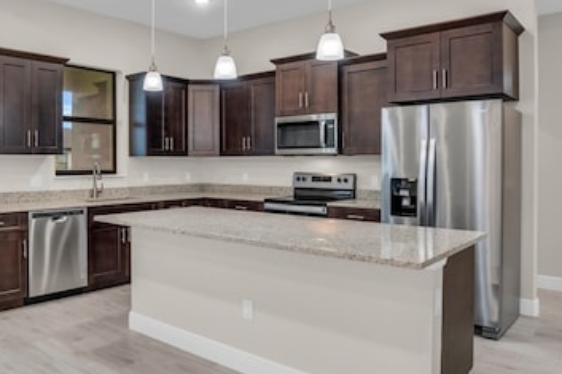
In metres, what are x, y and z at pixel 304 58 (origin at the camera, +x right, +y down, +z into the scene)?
(0.24, -1.43, 5.41)

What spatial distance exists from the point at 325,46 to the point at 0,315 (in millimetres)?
3499

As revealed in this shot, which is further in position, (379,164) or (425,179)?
(379,164)

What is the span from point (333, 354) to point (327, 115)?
303cm

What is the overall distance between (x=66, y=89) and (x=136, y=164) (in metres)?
1.28

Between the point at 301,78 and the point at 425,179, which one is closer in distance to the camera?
the point at 425,179

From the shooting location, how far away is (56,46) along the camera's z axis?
4.96m

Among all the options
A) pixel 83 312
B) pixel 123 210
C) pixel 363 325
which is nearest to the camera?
pixel 363 325

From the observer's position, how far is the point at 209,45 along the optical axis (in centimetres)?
683

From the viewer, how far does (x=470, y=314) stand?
3.08 metres

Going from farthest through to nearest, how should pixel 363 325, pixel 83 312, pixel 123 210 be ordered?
pixel 123 210 > pixel 83 312 > pixel 363 325

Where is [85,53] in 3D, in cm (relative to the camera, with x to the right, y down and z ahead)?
(-227, -156, 526)

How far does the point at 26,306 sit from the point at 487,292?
3.94 metres

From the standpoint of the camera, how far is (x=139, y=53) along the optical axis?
5.88 m

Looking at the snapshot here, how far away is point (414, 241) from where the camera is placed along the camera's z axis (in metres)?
2.67

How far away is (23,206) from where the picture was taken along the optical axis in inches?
171

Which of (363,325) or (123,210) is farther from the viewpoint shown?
(123,210)

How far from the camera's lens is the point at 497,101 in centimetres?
402

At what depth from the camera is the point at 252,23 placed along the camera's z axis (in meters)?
6.17

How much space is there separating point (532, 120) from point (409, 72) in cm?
111

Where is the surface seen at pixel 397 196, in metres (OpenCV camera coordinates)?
(0.97, 0.08, 4.43)

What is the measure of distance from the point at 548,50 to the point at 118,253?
5076mm

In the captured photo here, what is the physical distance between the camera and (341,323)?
275cm
